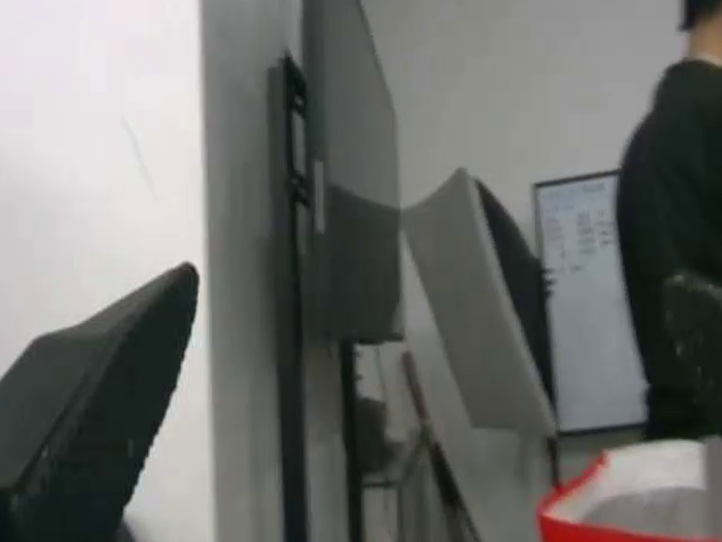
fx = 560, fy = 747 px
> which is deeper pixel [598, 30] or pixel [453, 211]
pixel [598, 30]
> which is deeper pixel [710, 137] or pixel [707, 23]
pixel [707, 23]
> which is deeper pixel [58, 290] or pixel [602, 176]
pixel [602, 176]
